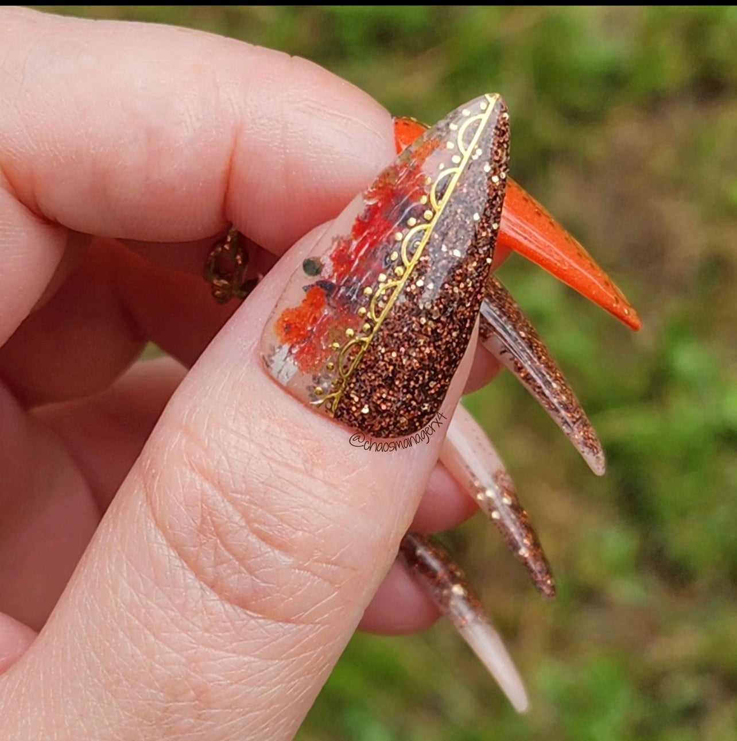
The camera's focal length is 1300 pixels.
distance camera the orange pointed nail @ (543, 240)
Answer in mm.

Approximately 106 mm

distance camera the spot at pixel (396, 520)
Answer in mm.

Approximately 103 mm

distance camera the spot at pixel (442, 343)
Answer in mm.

Approximately 96 mm

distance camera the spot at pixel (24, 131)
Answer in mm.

Approximately 111 mm

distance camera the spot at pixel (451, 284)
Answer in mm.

Approximately 95 mm

